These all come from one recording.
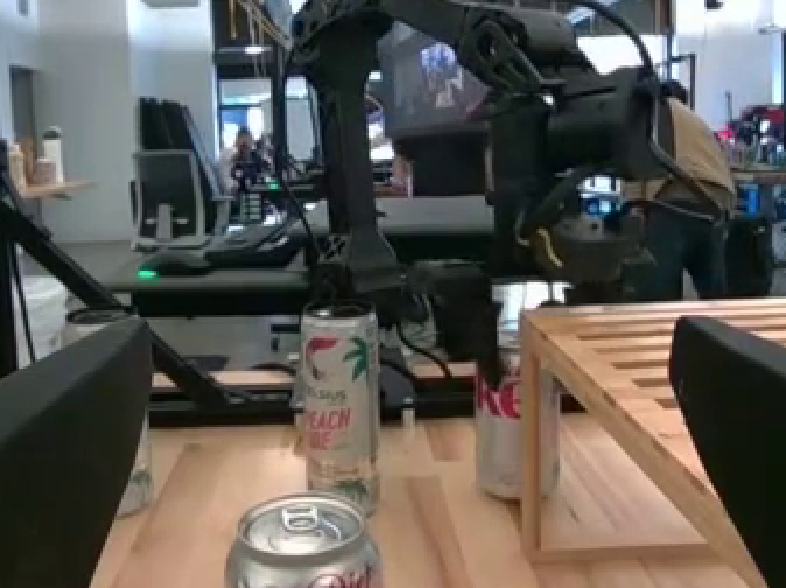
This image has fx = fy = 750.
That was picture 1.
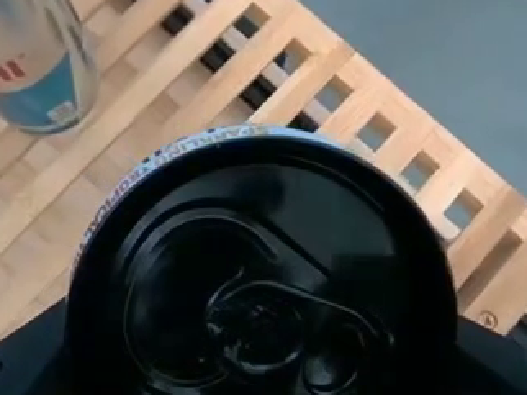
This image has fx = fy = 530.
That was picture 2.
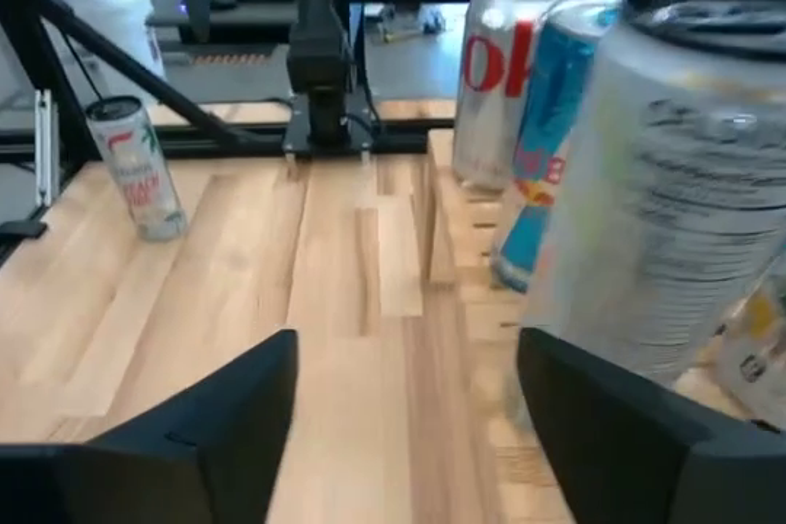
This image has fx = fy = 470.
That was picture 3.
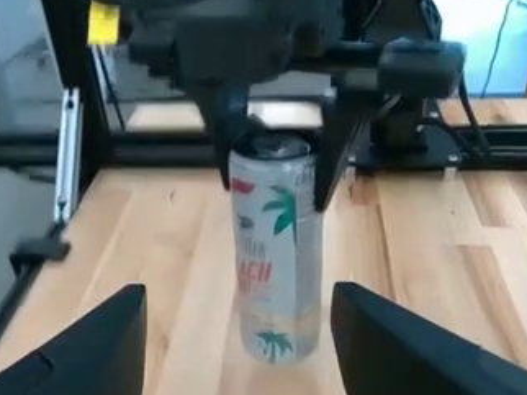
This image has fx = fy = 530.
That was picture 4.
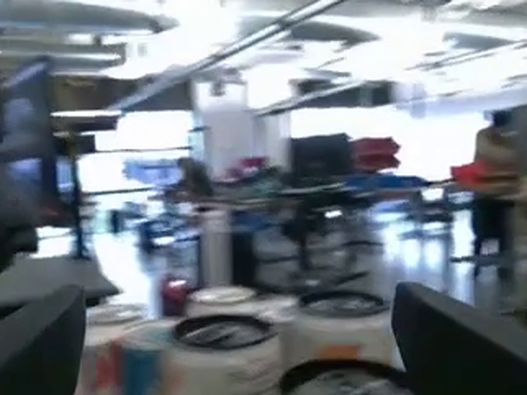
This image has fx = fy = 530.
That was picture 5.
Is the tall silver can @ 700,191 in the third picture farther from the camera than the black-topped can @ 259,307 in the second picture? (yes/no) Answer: yes
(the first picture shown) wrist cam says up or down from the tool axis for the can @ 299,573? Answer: down
